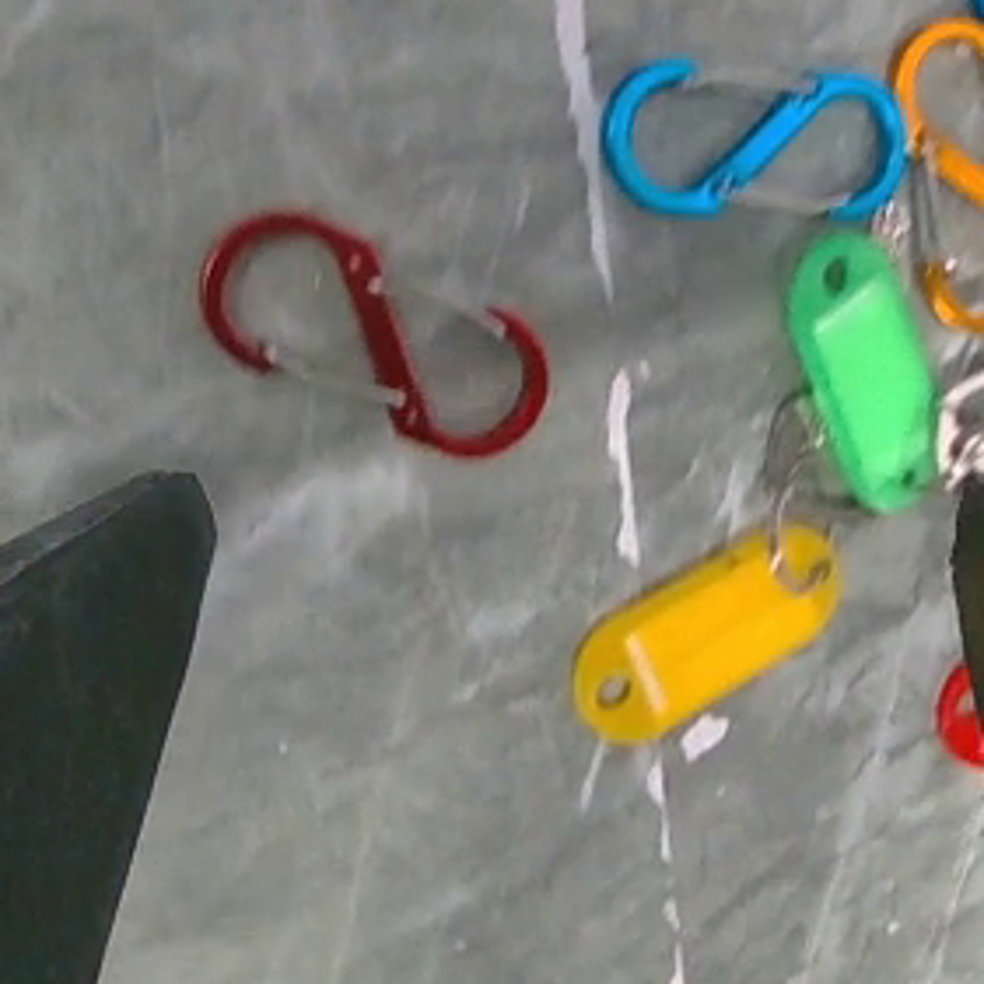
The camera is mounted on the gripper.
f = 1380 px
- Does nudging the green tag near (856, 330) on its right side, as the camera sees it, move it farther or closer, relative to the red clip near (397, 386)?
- closer
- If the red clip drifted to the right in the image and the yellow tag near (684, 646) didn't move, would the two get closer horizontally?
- yes
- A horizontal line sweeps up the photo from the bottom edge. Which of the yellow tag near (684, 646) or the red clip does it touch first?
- the yellow tag
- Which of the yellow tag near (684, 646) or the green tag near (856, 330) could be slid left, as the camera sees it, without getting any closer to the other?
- the yellow tag
